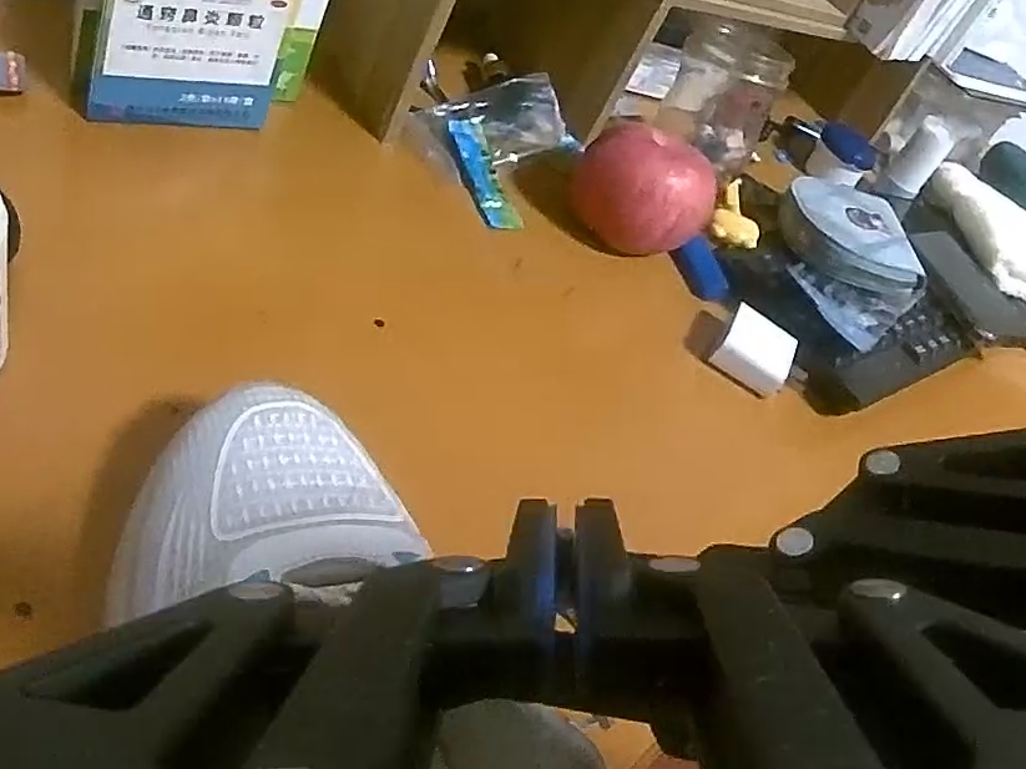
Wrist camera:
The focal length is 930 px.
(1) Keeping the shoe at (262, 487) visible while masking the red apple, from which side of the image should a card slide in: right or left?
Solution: right
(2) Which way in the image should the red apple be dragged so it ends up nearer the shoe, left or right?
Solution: left
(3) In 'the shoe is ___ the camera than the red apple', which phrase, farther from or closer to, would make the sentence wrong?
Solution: farther from
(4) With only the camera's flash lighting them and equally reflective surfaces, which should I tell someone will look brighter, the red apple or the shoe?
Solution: the shoe
